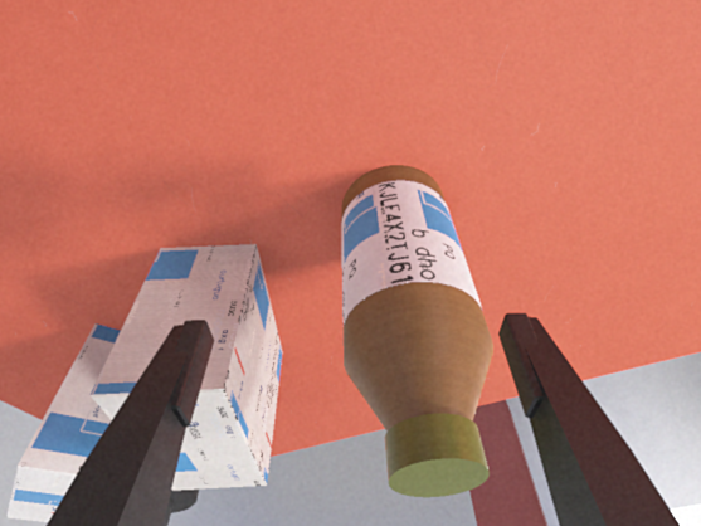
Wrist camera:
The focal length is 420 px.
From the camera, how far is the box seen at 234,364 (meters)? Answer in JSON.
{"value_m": 0.188}
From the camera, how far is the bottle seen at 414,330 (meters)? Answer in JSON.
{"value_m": 0.135}
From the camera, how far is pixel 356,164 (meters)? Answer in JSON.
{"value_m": 0.204}
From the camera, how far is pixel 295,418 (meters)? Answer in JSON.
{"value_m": 0.382}
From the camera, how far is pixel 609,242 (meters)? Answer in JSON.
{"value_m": 0.244}
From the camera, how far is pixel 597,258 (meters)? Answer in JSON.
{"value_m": 0.253}
